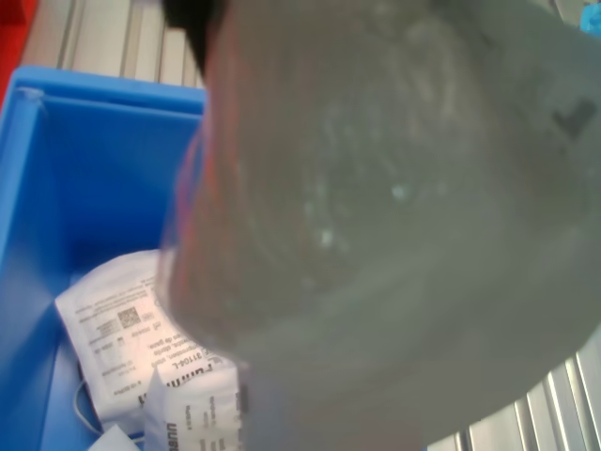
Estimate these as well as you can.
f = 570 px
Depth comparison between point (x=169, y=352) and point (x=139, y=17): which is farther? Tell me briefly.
I'd go with point (x=139, y=17).
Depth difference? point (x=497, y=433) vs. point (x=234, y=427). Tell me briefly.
Roughly 70 millimeters farther from the camera.
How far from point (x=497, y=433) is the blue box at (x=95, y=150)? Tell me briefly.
It's about 258 millimeters.
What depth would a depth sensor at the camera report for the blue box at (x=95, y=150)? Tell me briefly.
Looks like 246 millimeters.
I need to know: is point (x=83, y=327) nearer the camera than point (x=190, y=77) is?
Yes
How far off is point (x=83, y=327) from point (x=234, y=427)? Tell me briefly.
Estimated: 83 millimeters.
